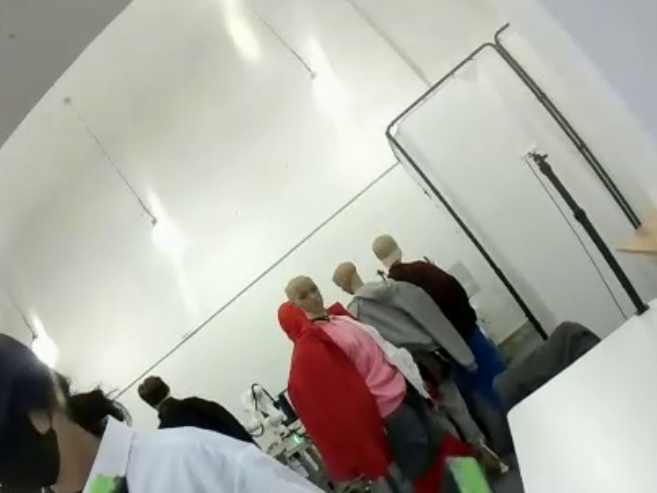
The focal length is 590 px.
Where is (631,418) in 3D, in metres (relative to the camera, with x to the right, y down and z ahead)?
(0.629, 0.331, 1.055)

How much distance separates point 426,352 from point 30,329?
17.161 ft

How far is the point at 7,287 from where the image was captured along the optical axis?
21.075ft

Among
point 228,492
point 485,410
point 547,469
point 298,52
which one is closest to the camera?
point 228,492

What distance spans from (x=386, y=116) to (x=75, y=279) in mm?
3893

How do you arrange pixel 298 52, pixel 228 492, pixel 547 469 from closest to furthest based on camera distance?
1. pixel 228 492
2. pixel 547 469
3. pixel 298 52

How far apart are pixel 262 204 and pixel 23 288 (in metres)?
3.137

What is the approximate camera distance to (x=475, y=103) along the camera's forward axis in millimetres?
3567

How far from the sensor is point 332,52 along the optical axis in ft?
19.544

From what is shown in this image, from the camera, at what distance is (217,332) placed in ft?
19.722

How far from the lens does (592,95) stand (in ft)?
4.663

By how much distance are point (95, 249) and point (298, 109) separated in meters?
2.744

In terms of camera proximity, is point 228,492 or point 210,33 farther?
point 210,33

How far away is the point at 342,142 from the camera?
593.9 cm

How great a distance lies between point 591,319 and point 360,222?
9.591 ft

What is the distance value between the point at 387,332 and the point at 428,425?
3.018 feet

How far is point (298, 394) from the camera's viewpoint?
2.414 m

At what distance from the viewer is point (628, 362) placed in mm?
1325

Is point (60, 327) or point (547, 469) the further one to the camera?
point (60, 327)

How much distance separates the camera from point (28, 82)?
1720 mm

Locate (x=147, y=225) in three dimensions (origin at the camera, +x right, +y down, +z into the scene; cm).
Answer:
(-196.3, -25.2, 618.0)

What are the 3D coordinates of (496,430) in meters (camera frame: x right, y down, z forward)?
(1.020, 1.063, 3.275)

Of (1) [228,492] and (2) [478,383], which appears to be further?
(2) [478,383]
